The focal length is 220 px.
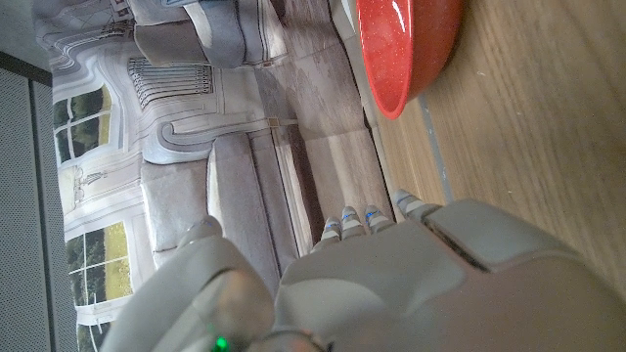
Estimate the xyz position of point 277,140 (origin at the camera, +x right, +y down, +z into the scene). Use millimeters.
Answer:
(-83, -96, 487)

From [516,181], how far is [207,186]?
481 mm

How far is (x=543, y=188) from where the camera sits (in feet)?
0.426

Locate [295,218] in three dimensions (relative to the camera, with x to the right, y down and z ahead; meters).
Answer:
(-0.039, 0.062, 0.464)

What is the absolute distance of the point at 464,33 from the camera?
167 mm

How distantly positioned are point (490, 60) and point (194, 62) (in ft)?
2.072

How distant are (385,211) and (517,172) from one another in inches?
14.15

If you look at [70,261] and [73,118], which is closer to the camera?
[70,261]

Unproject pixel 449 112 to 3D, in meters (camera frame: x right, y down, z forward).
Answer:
(0.132, -0.066, 0.211)

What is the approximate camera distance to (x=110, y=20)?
606 millimetres

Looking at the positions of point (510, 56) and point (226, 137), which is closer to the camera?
point (510, 56)

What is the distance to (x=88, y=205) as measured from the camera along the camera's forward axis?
52.4 cm

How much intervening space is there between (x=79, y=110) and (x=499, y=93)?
877 mm

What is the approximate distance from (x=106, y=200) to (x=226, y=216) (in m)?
0.309

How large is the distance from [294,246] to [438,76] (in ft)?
1.208

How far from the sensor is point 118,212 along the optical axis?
496mm

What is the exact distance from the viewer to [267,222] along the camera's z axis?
18.05 inches

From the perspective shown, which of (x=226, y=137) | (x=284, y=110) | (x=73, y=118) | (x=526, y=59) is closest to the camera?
(x=526, y=59)

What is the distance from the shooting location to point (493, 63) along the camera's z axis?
146 millimetres

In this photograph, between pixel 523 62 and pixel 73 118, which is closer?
pixel 523 62

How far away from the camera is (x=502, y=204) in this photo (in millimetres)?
167

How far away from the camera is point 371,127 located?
526 mm

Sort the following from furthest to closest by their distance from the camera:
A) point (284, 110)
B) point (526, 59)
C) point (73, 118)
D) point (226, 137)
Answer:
point (73, 118) > point (284, 110) > point (226, 137) > point (526, 59)
